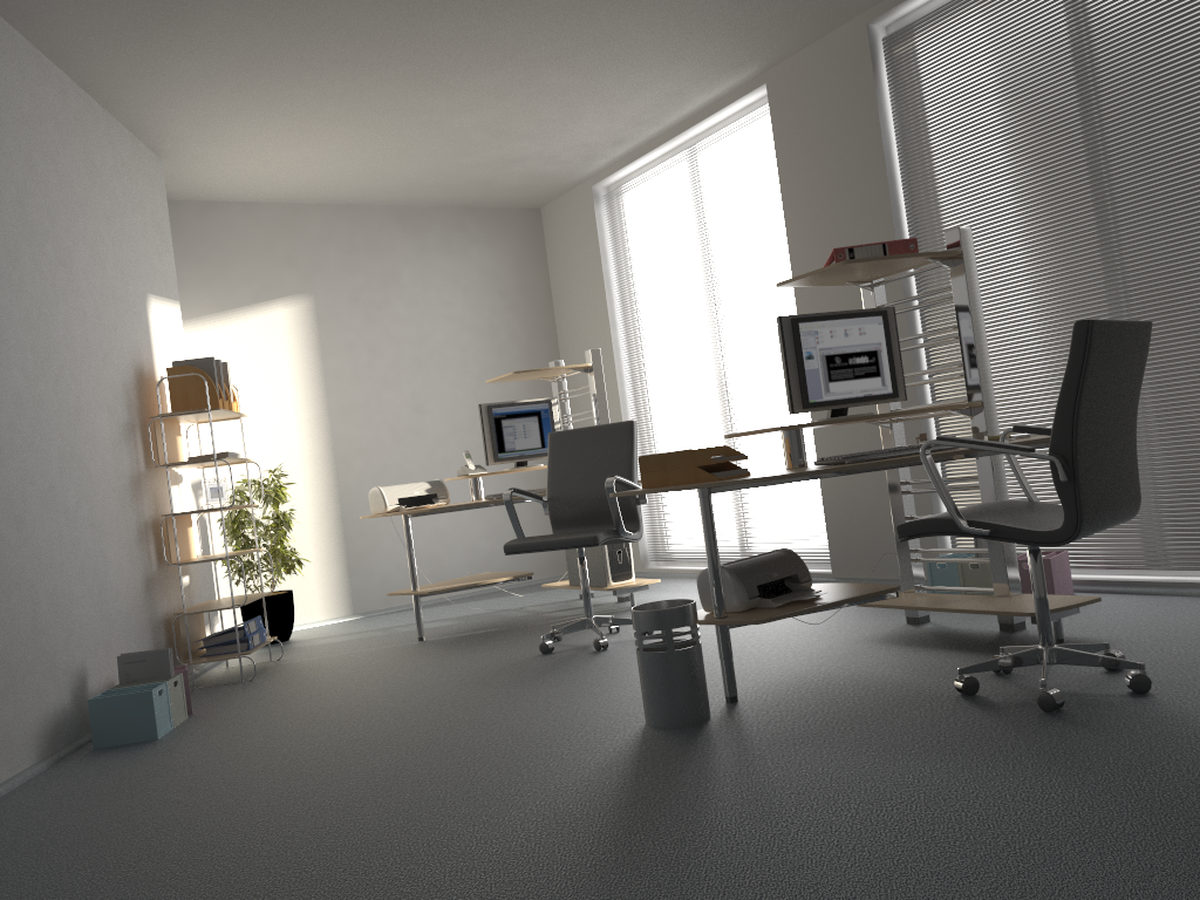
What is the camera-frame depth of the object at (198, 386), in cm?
544.9
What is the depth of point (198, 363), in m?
5.447
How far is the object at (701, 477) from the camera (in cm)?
363.0
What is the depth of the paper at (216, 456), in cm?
560.4
